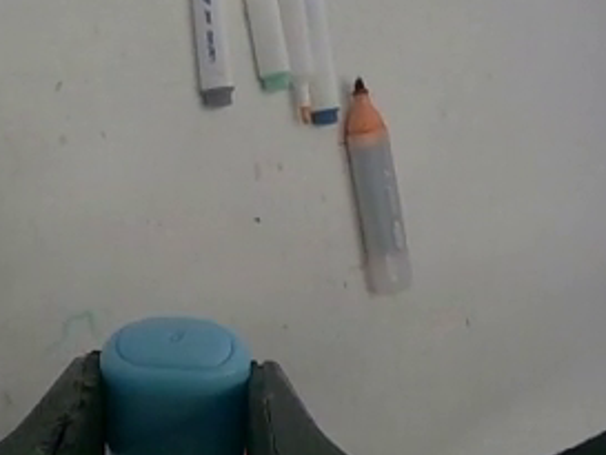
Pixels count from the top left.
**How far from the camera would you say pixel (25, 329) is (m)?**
0.276

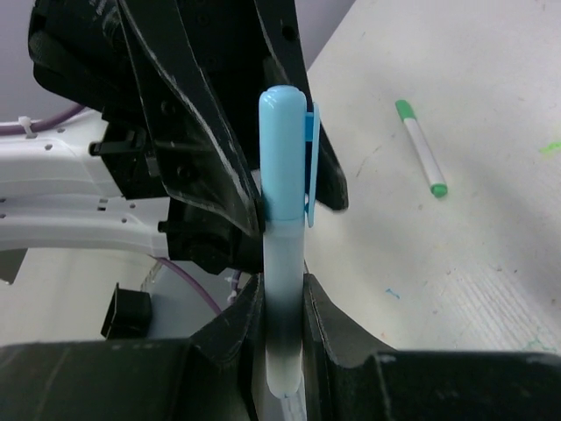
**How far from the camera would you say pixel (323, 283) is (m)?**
0.376

